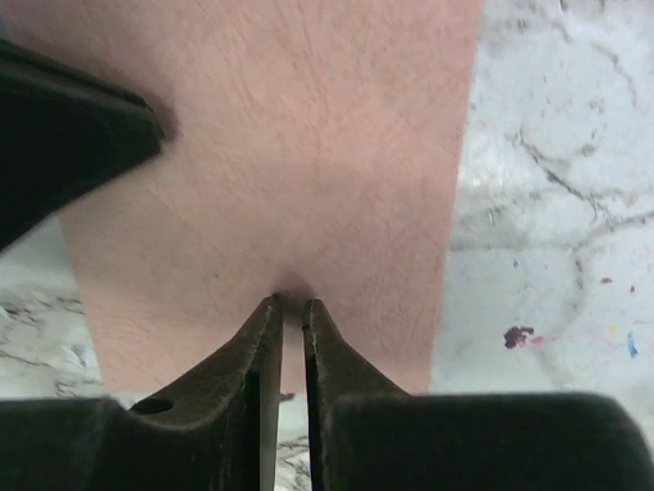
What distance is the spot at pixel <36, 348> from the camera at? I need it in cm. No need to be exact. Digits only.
17
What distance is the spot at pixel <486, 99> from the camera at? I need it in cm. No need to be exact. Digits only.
12
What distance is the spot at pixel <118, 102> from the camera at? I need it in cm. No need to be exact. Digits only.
11
